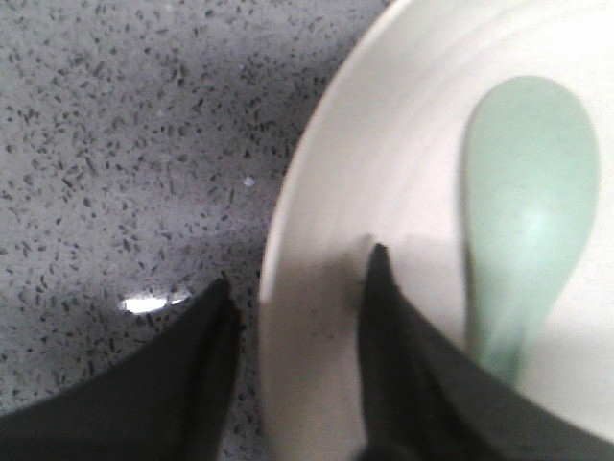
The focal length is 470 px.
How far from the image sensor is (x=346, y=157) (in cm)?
12.5

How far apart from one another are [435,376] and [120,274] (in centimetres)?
9.2

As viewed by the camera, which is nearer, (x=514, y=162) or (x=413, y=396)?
(x=413, y=396)

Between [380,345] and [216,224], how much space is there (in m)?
0.06

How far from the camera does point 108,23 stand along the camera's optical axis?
136 mm

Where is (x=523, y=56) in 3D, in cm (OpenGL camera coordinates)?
(6.1, 4.3, -13.5)

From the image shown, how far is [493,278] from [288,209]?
65mm

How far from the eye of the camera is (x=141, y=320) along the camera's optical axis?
13.3 centimetres

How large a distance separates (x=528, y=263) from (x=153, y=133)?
11.4 centimetres

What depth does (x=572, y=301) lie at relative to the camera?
13.7 cm

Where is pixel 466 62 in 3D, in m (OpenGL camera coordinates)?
(0.044, 0.041, -0.132)

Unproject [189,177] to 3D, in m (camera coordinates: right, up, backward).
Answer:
(-0.034, 0.009, -0.135)

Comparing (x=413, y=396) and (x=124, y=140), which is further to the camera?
(x=124, y=140)

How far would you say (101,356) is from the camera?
0.13 m

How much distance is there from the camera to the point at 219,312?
0.10 metres

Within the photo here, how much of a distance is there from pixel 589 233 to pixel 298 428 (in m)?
0.10

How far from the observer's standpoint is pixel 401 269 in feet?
0.45

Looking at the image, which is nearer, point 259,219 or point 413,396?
point 413,396

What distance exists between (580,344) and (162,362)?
0.12 metres

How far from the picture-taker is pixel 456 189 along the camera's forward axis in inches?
5.43

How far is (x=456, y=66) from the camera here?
13.2 cm
